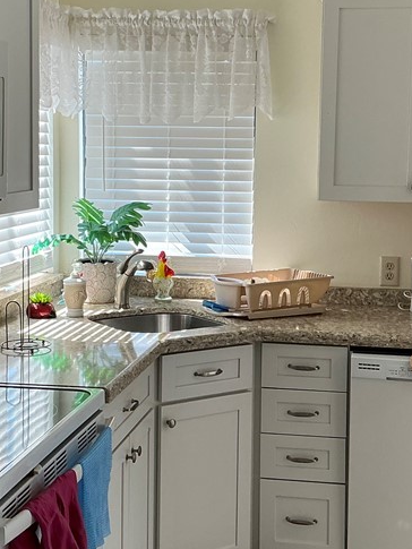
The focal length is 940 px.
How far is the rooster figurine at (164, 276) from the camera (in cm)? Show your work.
Edges: (162, 251), (164, 301)
Real size ≈ 20.3 cm
Apparent size = √((164 − 162)² + (301 − 251)²) = 50 px
Distance = focal length × real size ÷ apparent size = 940 × 20.3 ÷ 50 = 381.6 cm
